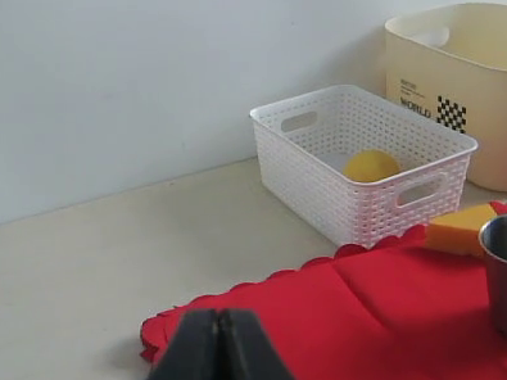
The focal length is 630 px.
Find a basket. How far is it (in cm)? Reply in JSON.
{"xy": [309, 132], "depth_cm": 76.5}
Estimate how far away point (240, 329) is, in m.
0.10
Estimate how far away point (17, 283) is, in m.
0.62
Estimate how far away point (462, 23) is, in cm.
83.3
